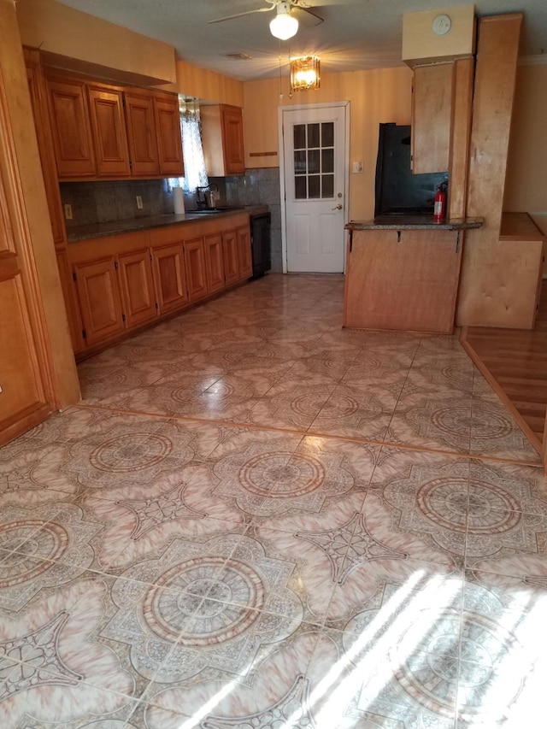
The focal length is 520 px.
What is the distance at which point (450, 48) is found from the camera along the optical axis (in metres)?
3.93

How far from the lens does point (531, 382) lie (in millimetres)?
3221

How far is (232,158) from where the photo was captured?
21.3 ft

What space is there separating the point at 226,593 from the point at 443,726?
0.71 metres

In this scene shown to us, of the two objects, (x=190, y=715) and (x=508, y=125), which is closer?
(x=190, y=715)

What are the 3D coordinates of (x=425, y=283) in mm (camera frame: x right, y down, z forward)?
(1236, -662, 4234)

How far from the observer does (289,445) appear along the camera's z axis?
2.57 metres

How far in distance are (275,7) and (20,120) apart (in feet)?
6.46

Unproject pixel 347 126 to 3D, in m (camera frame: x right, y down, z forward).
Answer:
(0.89, -2.88, 6.29)

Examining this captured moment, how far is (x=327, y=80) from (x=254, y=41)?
186 cm

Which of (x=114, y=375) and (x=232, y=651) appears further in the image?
(x=114, y=375)

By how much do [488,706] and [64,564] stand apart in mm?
1377

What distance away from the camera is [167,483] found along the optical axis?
2283 mm

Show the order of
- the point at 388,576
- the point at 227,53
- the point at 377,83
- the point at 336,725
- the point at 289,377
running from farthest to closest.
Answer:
the point at 377,83, the point at 227,53, the point at 289,377, the point at 388,576, the point at 336,725

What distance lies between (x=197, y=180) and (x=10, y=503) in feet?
16.3

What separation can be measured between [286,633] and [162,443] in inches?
52.3

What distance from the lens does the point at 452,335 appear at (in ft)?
13.9

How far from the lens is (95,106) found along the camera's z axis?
13.3 ft

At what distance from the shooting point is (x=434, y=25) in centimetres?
390

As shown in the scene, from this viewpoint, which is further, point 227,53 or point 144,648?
point 227,53

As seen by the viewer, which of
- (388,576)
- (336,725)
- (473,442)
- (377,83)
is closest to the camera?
(336,725)

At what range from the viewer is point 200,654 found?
4.76 ft

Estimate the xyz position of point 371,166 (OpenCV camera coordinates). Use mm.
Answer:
(1189, -2410, 6316)
